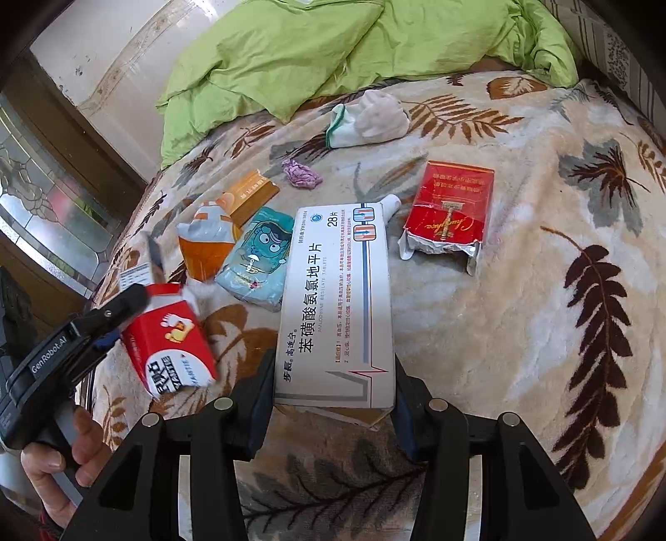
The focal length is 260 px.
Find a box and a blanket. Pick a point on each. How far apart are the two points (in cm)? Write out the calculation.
Box: pixel (334, 359), depth ≈ 9.8 cm
Blanket: pixel (234, 78), depth ≈ 35.5 cm
Offset in the image plane ≈ 48.4 cm
Depth offset = 35.5 − 9.8 = 25.7 cm
Total distance = √(offset in the image plane² + depth offset²) = √(48.4² + 25.7²) = 54.8 cm
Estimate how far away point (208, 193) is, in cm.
32.3
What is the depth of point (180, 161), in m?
0.548
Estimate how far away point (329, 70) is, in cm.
34.0
